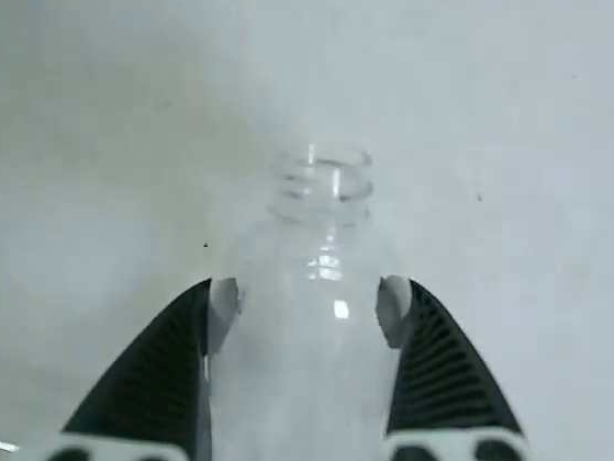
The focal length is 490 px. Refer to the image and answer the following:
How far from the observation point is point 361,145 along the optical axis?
0.16 meters

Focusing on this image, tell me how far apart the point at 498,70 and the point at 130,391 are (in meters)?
0.14

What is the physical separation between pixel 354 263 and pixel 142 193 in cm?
7.3

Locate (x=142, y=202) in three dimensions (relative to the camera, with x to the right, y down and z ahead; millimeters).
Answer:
(-53, -9, 160)

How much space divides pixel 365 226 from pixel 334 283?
2.3cm

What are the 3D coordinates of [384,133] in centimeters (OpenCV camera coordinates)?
(2.5, -3.1, 16.0)

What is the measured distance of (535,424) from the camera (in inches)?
7.71

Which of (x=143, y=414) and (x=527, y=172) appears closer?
(x=143, y=414)

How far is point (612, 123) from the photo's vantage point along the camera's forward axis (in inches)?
6.49

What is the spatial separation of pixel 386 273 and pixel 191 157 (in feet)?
0.25

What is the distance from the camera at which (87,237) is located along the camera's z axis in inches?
6.39

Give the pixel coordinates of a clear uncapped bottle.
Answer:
[325,183]

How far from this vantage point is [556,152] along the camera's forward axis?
0.17 meters

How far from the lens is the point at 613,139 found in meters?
0.17

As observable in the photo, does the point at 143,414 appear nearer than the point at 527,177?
Yes

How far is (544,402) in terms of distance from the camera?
19.3cm

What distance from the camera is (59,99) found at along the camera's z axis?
0.15 m
